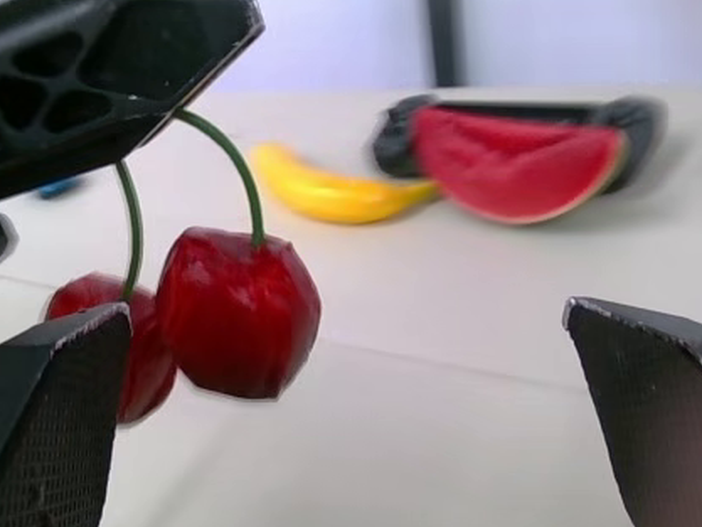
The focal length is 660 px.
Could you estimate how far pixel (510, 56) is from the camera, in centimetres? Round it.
81
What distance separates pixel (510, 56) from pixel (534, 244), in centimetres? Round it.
45
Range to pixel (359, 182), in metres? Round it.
0.49
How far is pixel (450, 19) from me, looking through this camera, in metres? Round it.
0.80
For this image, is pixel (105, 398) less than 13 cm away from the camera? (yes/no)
Yes.
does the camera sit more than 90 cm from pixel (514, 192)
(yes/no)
No.
